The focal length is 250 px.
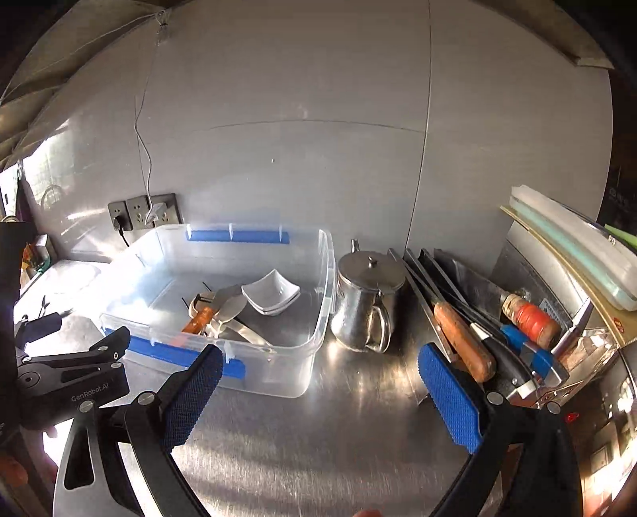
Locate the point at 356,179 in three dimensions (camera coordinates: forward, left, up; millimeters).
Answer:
(432, -74, 188)

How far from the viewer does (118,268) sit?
1.228ft

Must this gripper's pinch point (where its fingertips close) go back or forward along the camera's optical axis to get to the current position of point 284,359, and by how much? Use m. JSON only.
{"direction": "forward", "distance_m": 0.121}

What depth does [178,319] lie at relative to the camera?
452 millimetres

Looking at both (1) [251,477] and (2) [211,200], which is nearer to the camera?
(1) [251,477]

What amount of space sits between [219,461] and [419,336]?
0.345 m

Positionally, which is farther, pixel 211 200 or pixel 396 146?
pixel 211 200

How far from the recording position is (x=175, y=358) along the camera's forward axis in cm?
24.7

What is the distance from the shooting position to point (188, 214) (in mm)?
510

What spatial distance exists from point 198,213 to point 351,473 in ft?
1.906

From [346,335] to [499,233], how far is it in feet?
1.381

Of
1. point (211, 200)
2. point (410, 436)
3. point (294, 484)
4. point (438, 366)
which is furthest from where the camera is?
point (211, 200)

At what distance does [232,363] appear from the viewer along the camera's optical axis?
250 mm

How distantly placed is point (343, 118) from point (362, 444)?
0.520 meters

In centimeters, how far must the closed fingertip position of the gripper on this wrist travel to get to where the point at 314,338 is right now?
13.0

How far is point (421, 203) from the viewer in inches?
17.30

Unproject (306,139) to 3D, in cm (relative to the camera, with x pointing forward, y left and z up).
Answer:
(39.6, 1.9, 25.6)

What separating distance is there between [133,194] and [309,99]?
1.645 ft

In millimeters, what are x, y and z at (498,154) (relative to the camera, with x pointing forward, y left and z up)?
(337, -358, 249)

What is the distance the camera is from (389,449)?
10.75 inches

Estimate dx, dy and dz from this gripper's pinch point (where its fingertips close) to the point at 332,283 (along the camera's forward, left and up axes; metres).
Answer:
(0.209, -0.020, 0.031)

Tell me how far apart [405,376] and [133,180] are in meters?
0.755

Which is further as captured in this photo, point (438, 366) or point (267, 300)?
point (267, 300)

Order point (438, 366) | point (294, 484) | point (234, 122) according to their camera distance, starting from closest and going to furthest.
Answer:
point (438, 366)
point (294, 484)
point (234, 122)

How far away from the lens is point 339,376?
376 mm

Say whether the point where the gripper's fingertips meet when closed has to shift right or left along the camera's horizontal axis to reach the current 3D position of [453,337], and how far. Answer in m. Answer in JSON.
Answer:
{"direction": "right", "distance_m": 0.171}

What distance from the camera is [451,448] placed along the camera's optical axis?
26.1 cm
